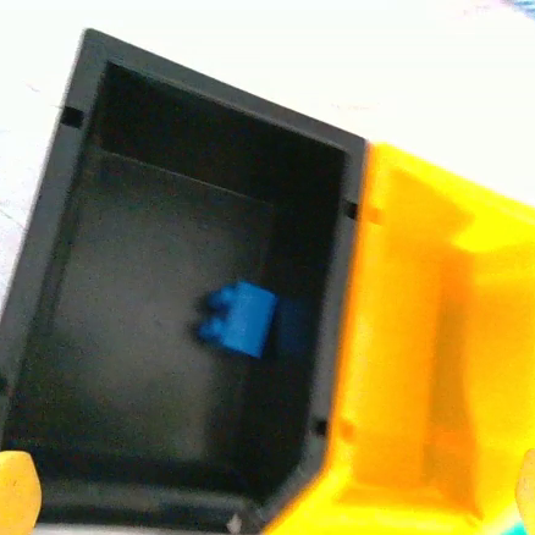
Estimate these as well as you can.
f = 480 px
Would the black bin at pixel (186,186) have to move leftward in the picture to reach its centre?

no

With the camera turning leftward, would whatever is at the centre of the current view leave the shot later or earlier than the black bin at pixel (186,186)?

earlier

